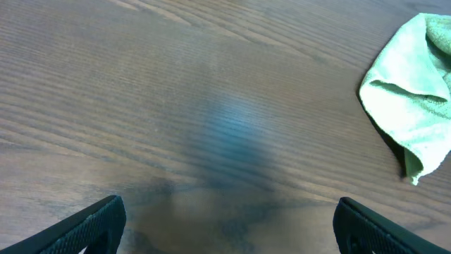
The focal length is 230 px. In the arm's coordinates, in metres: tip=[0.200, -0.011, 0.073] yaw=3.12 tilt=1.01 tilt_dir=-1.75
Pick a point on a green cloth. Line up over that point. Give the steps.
Green cloth: pixel (406, 85)
Where the gripper would land: (196, 231)
Offset right in the image ≈ 0.260 m
Offset up in the image ≈ 0.183 m
Image right, in the arm's axes = (cos(yaw), sin(yaw)) = (cos(3.12), sin(3.12)) = (-1.000, 0.022)
Image up, in the arm's axes = (-sin(yaw), cos(yaw)) = (-0.022, -1.000)
Move = offset right · image right + offset up · image up = 0.260 · (-1.000, 0.022) + 0.183 · (-0.022, -1.000) = (-0.264, -0.177) m
Goal = tip + move = (0.200, -0.011) + (-0.264, -0.177) = (-0.064, -0.188) m
Distance to move = √((-0.264)² + (-0.177)²) = 0.318 m
Already lined up (within 0.02 m)? 0.318 ≥ 0.02, so no
